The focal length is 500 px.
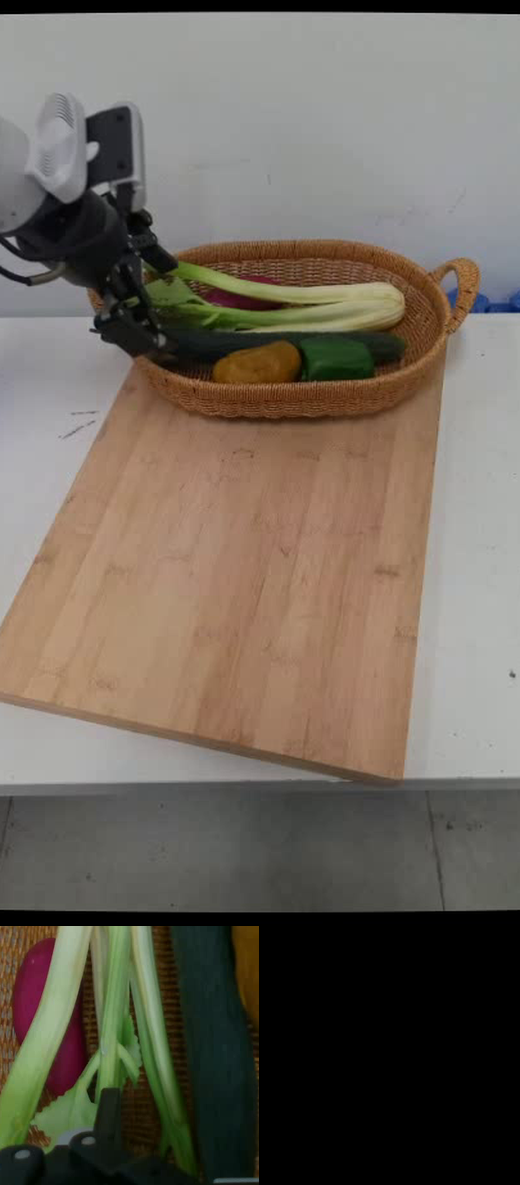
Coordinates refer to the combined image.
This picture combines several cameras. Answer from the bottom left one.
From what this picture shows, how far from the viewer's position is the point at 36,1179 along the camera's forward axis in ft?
0.41

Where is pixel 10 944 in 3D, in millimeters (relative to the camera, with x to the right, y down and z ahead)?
(-87, -81, 369)

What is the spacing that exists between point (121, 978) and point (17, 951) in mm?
101

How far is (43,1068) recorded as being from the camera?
284mm

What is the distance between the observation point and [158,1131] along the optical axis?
324mm

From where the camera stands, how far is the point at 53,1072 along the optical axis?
1.035 feet

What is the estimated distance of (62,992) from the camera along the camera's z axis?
298 mm

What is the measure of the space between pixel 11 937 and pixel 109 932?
0.09 m

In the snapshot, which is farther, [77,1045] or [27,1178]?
[77,1045]

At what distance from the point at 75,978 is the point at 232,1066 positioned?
0.11m

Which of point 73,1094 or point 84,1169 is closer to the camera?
point 84,1169

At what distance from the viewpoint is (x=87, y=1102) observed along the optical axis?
280 millimetres

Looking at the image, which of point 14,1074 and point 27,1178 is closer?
point 27,1178

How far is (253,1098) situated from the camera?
0.25 metres

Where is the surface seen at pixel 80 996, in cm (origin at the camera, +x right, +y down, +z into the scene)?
(-3.4, -4.1, 34.5)

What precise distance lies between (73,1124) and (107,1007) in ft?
0.24

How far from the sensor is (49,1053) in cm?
28.7
